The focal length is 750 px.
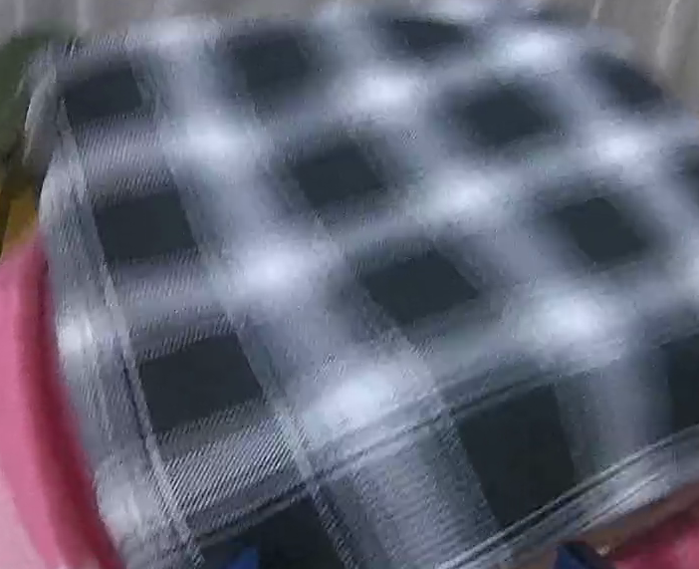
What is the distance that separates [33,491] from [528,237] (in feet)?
0.645

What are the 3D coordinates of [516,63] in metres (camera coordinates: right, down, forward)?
(0.071, -0.098, 0.308)

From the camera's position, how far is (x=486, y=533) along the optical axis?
7.49 inches

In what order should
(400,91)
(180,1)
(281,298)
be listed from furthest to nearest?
1. (180,1)
2. (400,91)
3. (281,298)

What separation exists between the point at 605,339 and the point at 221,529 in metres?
0.127

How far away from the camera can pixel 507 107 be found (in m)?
0.291

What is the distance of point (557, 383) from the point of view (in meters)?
0.211

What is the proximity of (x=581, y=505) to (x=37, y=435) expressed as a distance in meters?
0.195

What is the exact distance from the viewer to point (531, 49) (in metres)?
0.313

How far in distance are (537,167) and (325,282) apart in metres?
0.094

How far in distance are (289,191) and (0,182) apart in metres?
1.115

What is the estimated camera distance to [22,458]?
252mm

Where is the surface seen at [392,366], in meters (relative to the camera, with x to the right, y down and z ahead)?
(0.012, 0.023, 0.211)

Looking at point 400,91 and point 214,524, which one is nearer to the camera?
point 214,524

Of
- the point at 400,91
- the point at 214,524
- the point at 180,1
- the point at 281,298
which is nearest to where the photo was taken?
the point at 214,524

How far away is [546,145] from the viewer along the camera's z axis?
27.6 centimetres

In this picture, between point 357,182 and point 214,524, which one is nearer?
point 214,524

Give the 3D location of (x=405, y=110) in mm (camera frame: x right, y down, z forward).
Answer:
(22, -71, 295)

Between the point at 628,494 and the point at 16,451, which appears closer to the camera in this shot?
the point at 628,494

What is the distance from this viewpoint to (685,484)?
21.3 cm

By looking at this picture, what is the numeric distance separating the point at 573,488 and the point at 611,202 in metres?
0.110

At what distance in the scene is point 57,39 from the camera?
1.122 meters

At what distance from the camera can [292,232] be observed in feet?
0.833
